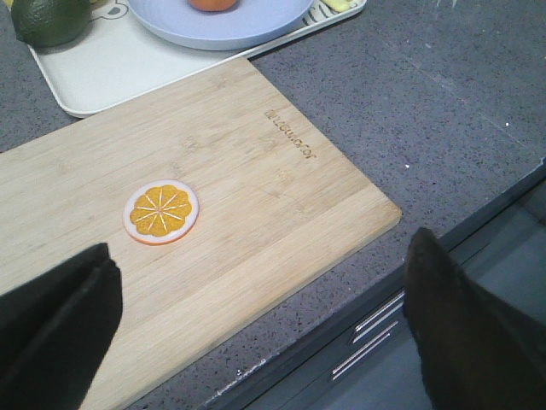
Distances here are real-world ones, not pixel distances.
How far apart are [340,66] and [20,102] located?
0.329 metres

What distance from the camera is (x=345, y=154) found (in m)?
0.381

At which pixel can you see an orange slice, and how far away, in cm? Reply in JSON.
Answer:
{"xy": [161, 213], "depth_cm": 32.5}

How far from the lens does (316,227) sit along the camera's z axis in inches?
12.74

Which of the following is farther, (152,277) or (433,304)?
(152,277)

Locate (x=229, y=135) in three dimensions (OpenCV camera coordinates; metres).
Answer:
(-0.040, -0.046, 0.378)

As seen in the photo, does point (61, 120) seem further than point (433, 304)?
Yes

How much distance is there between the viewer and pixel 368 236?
318 millimetres

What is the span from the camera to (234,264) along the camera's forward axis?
30.5 cm

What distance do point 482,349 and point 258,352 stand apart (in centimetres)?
22.8

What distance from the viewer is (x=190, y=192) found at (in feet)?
1.107

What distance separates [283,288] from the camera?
29.6 centimetres

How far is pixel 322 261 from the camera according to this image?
30.7 cm

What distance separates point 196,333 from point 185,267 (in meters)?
0.048

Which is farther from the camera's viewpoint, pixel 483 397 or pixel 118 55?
pixel 118 55

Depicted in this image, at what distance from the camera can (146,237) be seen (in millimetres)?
312

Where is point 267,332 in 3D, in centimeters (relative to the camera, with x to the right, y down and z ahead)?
(-0.4, 10.1, 29.0)

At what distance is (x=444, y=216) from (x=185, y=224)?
20.8 centimetres

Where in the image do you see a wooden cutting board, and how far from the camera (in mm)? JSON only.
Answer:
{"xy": [205, 213], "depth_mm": 329}
